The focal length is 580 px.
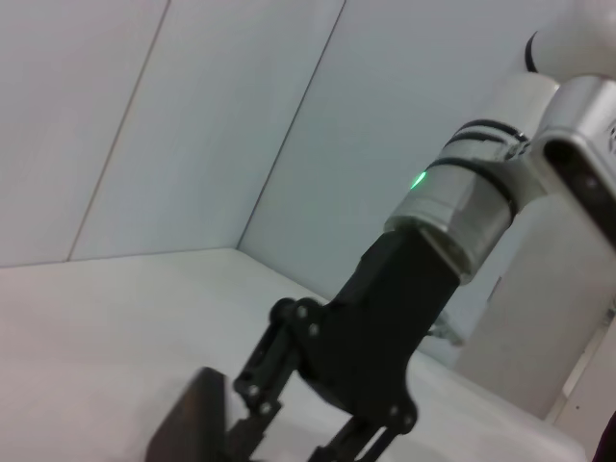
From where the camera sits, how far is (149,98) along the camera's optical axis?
58.0 centimetres

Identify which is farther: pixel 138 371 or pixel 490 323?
pixel 490 323

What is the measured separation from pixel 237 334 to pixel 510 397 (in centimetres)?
142.6

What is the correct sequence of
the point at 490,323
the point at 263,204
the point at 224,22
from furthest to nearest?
the point at 490,323 > the point at 263,204 > the point at 224,22

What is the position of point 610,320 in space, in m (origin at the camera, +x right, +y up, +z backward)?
(0.933, -0.260, -1.789)

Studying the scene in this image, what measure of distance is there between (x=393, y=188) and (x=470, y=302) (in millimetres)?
199

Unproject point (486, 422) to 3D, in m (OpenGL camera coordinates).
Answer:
(0.222, -0.227, -0.712)

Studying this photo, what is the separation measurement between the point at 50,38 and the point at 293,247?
528 millimetres

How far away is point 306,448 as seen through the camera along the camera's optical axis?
0.471 m

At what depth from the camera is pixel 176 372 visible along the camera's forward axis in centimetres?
49.1

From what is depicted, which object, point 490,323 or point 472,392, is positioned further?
point 490,323

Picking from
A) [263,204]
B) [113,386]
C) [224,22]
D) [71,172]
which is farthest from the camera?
[263,204]

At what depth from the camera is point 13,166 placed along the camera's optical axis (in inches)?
18.57

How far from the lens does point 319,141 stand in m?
0.895

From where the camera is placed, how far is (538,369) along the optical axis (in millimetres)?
1794

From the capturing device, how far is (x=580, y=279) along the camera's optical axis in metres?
1.761

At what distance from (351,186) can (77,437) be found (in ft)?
1.957

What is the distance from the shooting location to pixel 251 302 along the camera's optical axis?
0.734m

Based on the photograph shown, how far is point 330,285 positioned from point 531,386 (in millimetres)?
1183

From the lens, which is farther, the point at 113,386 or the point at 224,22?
the point at 224,22

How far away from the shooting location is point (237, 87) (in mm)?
716

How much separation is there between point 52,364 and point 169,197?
30.7 cm

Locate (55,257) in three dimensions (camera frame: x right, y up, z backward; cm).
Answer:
(-23.7, -2.3, -57.0)
